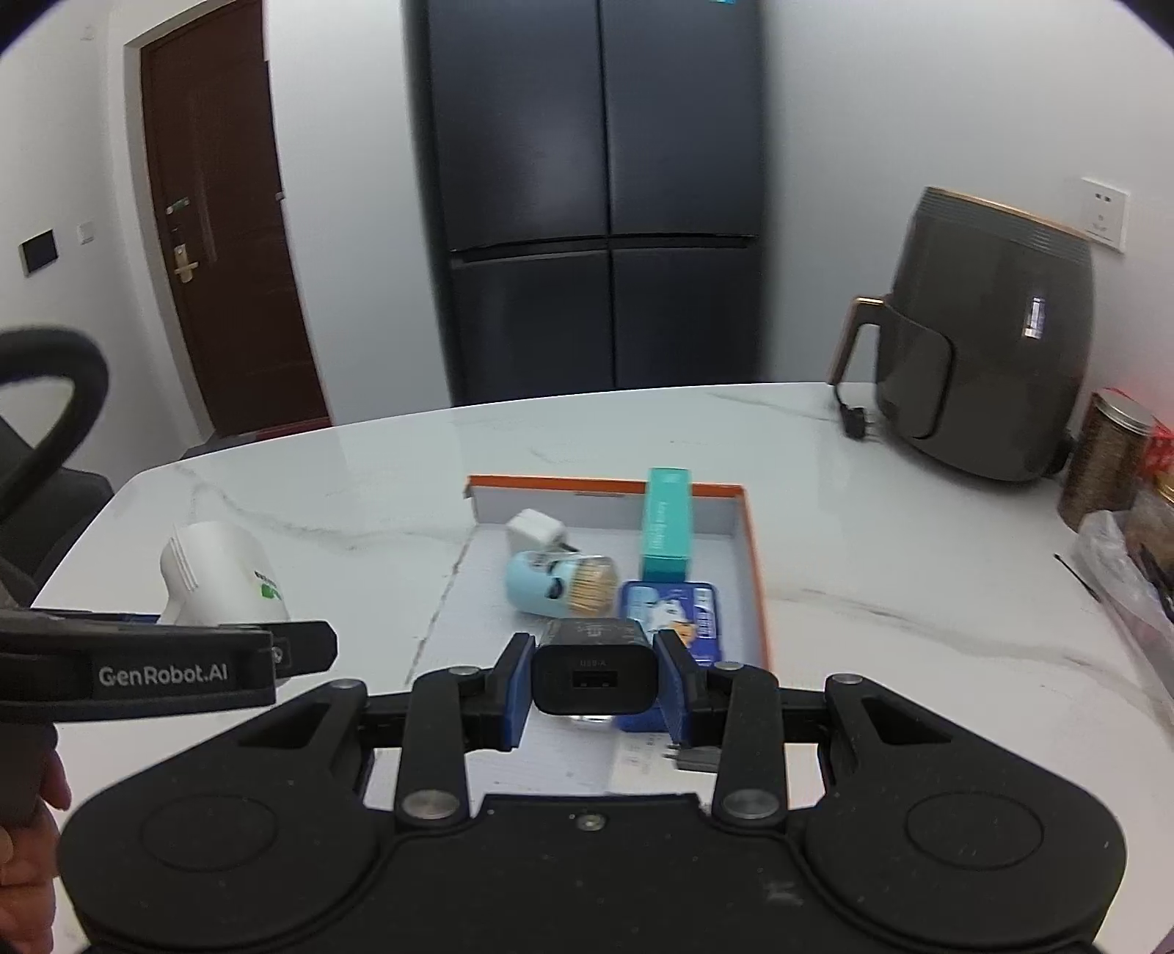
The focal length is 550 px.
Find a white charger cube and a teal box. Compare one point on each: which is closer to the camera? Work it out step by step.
White charger cube: pixel (535, 529), depth: about 40.5 cm
Teal box: pixel (666, 523), depth: about 35.8 cm
Comparison: 35.8 < 40.5
Answer: teal box
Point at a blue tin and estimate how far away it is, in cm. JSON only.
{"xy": [672, 613], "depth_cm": 31.0}
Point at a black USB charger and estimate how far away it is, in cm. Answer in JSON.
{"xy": [593, 674], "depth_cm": 12.7}
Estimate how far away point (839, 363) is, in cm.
60.1
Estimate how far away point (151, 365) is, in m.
1.805
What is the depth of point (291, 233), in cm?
108.9
